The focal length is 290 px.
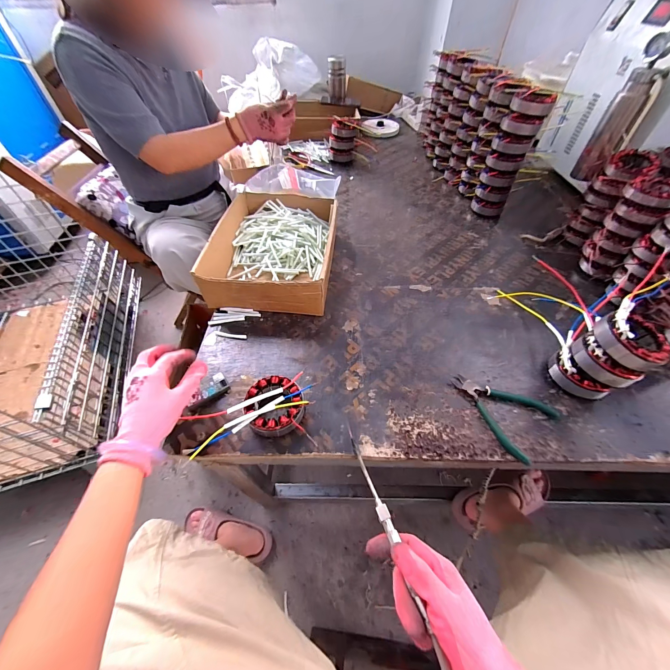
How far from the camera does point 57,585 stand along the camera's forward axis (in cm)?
24.8

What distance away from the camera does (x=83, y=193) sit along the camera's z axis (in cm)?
85.7

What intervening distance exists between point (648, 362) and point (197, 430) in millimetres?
630

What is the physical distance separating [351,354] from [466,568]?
2.357 feet

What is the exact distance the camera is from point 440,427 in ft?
1.443

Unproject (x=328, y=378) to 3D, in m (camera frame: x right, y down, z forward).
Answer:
(-0.011, 0.074, 0.489)

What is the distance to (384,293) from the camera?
626mm

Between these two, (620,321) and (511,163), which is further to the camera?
(511,163)

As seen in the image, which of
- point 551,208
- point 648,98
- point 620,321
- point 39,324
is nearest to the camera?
point 620,321

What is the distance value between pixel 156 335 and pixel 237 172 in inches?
30.38

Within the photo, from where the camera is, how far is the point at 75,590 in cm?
25.4

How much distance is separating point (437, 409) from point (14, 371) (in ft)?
4.528

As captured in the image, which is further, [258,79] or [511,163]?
[258,79]

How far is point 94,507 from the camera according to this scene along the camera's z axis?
287 mm

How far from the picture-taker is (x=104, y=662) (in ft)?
1.132

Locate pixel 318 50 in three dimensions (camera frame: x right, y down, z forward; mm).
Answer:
(-80, -1424, 1445)

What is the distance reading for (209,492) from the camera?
2.929 feet

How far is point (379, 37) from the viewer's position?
1426mm

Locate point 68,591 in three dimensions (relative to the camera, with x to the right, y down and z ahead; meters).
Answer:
(-0.232, 0.223, 0.251)

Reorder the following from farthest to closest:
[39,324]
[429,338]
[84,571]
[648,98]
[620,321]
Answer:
[39,324], [648,98], [429,338], [620,321], [84,571]

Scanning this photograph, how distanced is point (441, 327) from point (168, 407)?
1.554 ft

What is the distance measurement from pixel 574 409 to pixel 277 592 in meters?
0.814

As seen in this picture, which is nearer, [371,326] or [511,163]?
[371,326]
